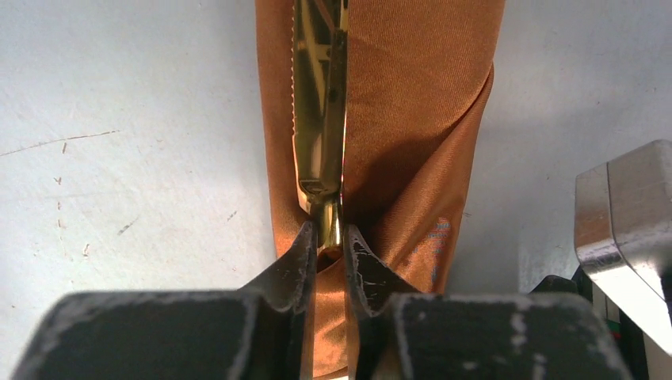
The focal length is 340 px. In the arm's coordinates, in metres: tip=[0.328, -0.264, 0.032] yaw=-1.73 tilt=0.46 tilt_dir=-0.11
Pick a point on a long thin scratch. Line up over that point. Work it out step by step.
Long thin scratch: pixel (45, 142)
Spot straight below the gripper: (334, 229)
Offset right in the image ≈ -0.137 m
Offset up in the image ≈ 0.035 m
Image right, in the arm's axes = (cos(yaw), sin(yaw)) = (cos(-1.73), sin(-1.73)) = (-0.159, -0.987)
Image up, in the arm's axes = (-sin(yaw), cos(yaw)) = (0.987, -0.159)
Move = offset right × image right + offset up × image up = -0.137 × (-0.159, -0.987) + 0.035 × (0.987, -0.159) = (0.056, 0.130) m
New position = tip + move = (0.328, -0.264) + (0.056, 0.130) = (0.384, -0.134) m
Distance to move = √(0.056² + 0.130²) = 0.142 m
Lined up before moving (within 0.02 m)? 0.142 ≥ 0.02, so no
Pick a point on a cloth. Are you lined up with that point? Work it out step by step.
Cloth: pixel (421, 41)
Spot straight below the gripper: (334, 229)
Offset right in the image ≈ 0.033 m
Offset up in the image ≈ 0.076 m
Image right, in the arm's axes = (cos(yaw), sin(yaw)) = (cos(-1.73), sin(-1.73)) = (-0.159, -0.987)
Image up, in the arm's axes = (-sin(yaw), cos(yaw)) = (0.987, -0.159)
Move = offset right × image right + offset up × image up = 0.033 × (-0.159, -0.987) + 0.076 × (0.987, -0.159) = (0.070, -0.045) m
New position = tip + move = (0.328, -0.264) + (0.070, -0.045) = (0.398, -0.309) m
Distance to move = √(0.070² + (-0.045)²) = 0.083 m
Lined up (within 0.02 m)? 0.083 ≥ 0.02, so no
